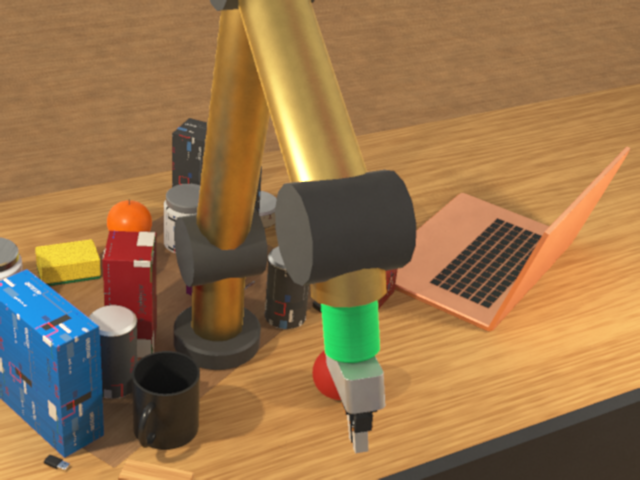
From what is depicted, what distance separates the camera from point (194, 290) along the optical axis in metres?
1.544

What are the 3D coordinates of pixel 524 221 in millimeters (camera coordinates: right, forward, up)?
(379, 1965, 34)

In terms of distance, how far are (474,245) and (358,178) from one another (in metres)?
0.890

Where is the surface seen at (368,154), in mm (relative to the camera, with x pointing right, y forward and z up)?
(99, 2155, 174)

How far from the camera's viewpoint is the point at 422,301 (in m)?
1.748

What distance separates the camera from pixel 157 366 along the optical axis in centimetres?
145.4

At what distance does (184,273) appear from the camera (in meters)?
1.515

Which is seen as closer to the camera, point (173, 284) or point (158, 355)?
point (158, 355)

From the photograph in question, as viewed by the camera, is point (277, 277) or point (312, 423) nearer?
point (312, 423)

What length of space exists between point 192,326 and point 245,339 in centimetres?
8.3

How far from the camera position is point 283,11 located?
1111mm

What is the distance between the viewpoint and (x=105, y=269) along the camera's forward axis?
4.869 feet

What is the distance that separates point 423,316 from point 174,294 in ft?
1.328

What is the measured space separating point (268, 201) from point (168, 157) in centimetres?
144.3

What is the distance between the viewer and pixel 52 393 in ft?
4.431

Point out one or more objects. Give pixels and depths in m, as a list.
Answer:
- laptop (490, 254): 1.863 m

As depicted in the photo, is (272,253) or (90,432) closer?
(90,432)

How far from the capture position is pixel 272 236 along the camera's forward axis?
1.877 metres
